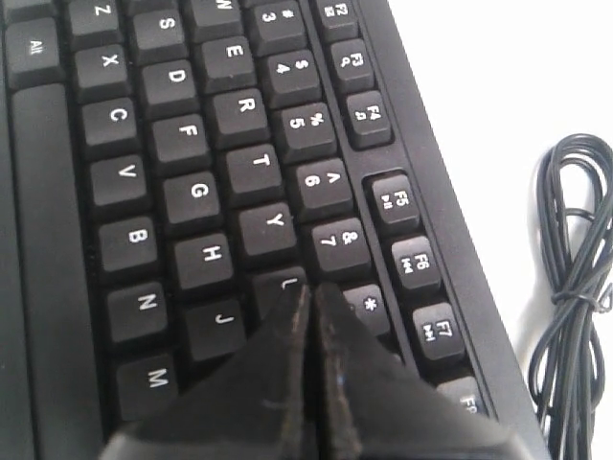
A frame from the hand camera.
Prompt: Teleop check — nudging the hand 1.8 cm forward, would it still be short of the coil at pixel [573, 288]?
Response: yep

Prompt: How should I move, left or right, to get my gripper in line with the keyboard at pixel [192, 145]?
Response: left

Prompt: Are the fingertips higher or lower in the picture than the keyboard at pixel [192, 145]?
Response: lower

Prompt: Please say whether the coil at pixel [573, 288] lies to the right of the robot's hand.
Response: yep

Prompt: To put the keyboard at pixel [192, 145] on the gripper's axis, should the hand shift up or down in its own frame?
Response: up

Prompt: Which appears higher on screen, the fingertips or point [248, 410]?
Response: the fingertips

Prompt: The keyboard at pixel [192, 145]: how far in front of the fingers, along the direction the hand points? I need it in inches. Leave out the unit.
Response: 1.5

